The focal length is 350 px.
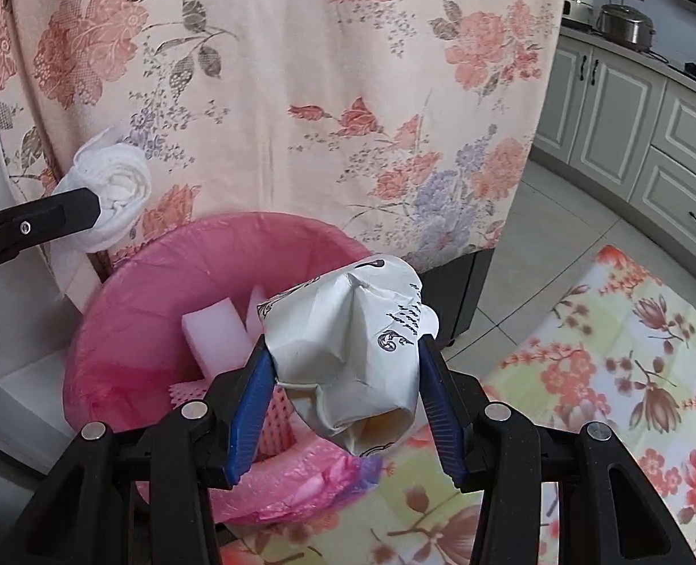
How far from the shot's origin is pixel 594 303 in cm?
29.7

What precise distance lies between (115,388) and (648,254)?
1782 mm

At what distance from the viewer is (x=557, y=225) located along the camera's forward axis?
51.49 inches

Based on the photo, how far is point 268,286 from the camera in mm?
355

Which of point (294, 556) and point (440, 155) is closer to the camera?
point (294, 556)

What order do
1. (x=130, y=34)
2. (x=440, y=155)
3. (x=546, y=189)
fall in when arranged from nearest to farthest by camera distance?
(x=130, y=34), (x=440, y=155), (x=546, y=189)

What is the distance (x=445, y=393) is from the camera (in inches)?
3.54

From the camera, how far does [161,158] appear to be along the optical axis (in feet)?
0.82

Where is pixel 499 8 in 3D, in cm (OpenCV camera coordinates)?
(19.2, -33.9, 30.9)

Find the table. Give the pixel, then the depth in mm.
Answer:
[627, 395], 226 mm

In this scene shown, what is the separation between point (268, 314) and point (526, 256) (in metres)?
1.29

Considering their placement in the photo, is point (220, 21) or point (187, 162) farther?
point (187, 162)

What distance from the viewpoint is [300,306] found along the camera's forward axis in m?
0.12

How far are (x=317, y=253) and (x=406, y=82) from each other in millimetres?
205

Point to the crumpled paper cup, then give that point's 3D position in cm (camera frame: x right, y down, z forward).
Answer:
[350,356], at (0.1, 2.4, 11.3)

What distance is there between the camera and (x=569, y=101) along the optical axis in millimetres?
1264

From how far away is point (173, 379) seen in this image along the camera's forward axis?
33.6cm

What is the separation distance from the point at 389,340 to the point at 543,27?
20.96 inches

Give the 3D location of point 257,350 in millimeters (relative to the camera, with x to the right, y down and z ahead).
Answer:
(-29, 22, 110)
